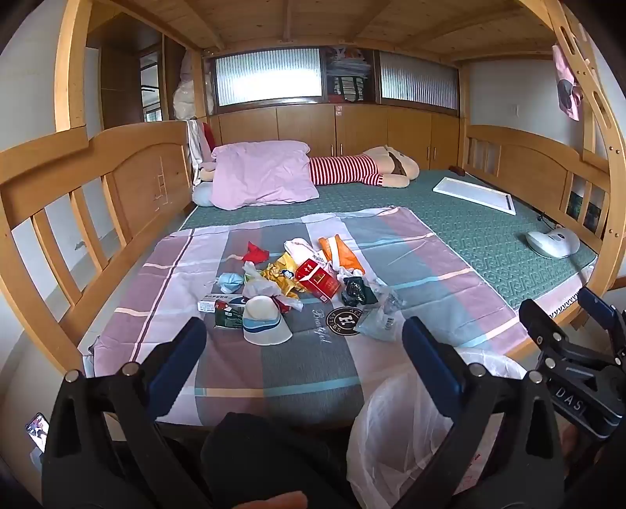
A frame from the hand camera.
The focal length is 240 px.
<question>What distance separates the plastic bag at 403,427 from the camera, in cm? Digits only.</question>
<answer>28.4</answer>
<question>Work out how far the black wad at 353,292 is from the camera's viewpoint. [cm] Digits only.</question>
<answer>47.6</answer>
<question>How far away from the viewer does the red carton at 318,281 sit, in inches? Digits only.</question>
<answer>20.2</answer>
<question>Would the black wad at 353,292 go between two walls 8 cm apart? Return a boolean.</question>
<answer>True</answer>
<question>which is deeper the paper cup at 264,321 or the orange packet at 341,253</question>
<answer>orange packet</answer>
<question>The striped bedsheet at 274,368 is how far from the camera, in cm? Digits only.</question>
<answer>37.6</answer>
